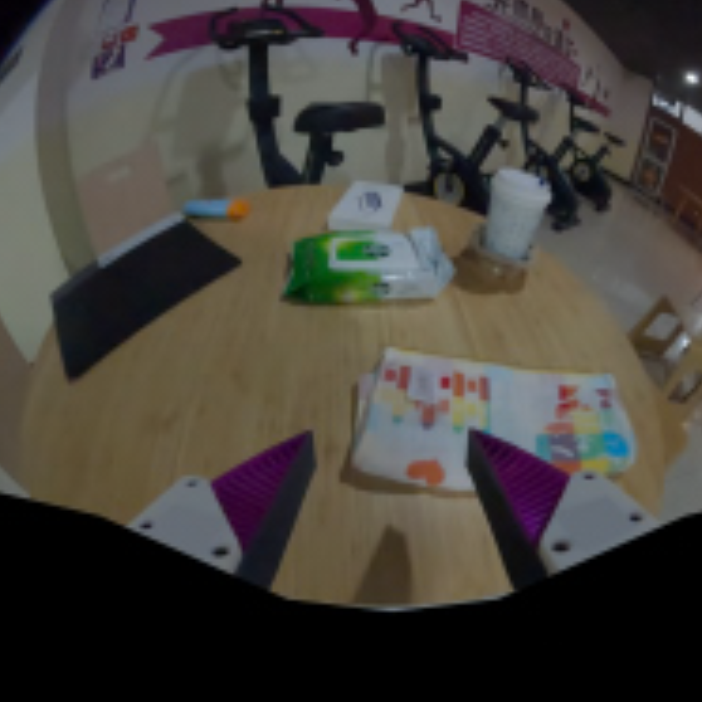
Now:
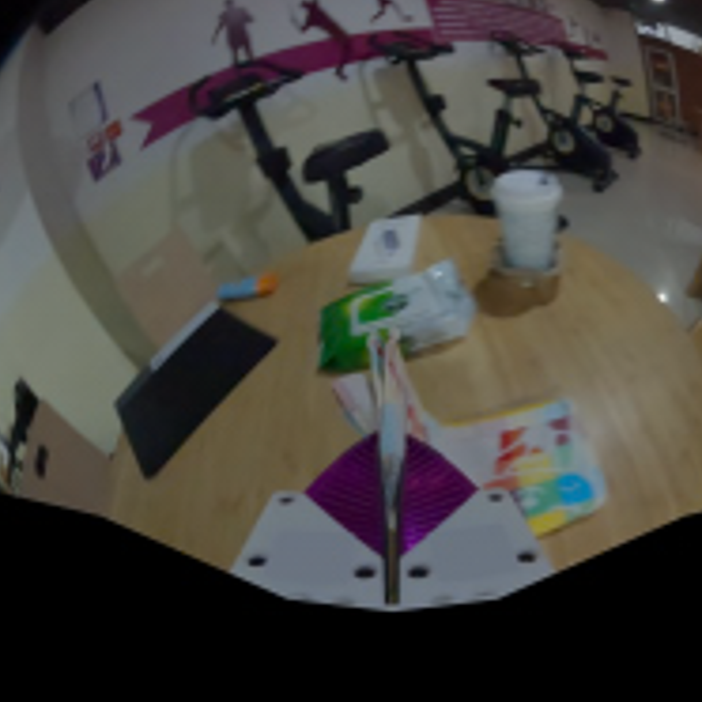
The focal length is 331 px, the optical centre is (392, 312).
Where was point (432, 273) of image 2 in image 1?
[413, 235]
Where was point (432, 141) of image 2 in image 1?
[413, 136]
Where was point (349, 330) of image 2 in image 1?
[326, 263]
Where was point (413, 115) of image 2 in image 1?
[404, 107]
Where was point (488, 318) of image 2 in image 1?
[458, 290]
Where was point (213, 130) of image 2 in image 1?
[216, 61]
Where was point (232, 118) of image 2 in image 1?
[239, 55]
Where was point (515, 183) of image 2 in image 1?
[514, 177]
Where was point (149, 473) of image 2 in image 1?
[72, 374]
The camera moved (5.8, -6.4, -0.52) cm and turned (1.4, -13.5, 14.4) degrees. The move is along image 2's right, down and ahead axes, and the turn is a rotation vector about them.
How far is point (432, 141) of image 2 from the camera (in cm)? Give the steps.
Match in image 1: (413, 136)
Lens distortion: too large to triangulate
Depth by eye: about 238.3 cm
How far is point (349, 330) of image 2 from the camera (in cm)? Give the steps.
Match in image 1: (326, 263)
Lens distortion: small
Without the rotation = (326, 263) rotated by (-1.4, 13.5, -14.4) degrees = (395, 280)
Shift in y = 280 - 330 = -50 px
Pixels from centre = 280 - 312 = -32 px
Depth = (focal length * move down - pixels from centre * move ahead) / shift = (331 * (-6.4) - (-32) * (-0.52)) / (-50) = (-2118.4 - 16.64) / (-50) = -2135.04 / (-50) = 42.7 cm
